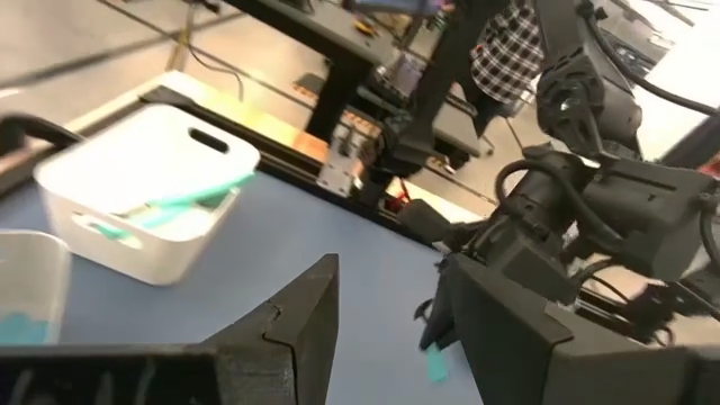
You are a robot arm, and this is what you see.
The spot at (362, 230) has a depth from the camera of 57.1 centimetres.
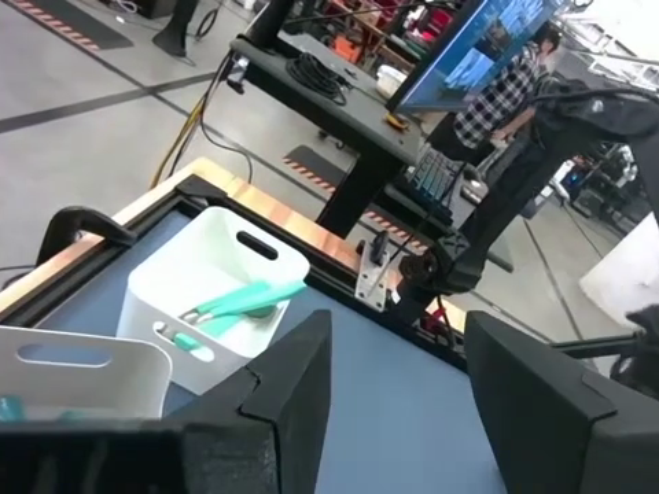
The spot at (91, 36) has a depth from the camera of 285.9 centimetres.
